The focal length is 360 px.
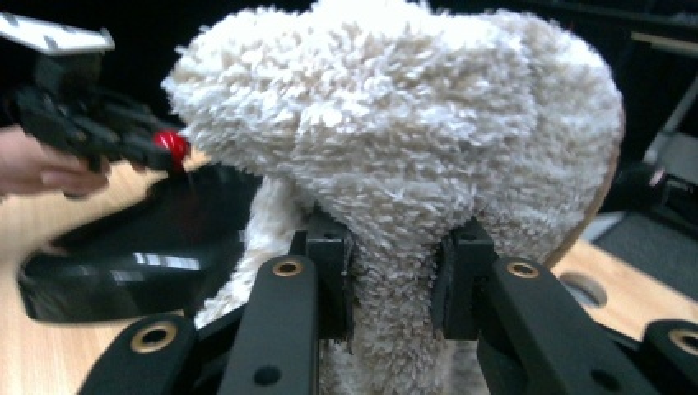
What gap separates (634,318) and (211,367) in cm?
45.9

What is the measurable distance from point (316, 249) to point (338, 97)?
0.033 metres

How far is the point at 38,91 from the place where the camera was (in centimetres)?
30.5

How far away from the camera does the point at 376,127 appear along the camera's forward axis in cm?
7.7

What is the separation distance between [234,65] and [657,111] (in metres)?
1.763

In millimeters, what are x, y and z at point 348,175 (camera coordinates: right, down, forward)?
(0, -5, 81)

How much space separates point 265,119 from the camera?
80mm

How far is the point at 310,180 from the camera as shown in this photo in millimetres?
83

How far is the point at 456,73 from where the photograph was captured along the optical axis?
7.6 centimetres

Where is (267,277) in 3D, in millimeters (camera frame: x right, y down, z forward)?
(-16, 16, 70)

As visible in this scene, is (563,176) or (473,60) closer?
(473,60)

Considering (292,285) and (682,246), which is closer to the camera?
(292,285)

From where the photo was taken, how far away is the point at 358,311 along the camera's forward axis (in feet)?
0.305

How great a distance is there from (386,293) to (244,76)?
6.2 cm

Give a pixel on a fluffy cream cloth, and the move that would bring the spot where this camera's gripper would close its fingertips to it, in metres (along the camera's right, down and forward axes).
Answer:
[395, 140], offset (0.001, -0.019, -0.035)

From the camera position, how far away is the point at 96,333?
1.070 feet

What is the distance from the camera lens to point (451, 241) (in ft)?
0.269

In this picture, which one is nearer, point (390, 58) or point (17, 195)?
point (390, 58)
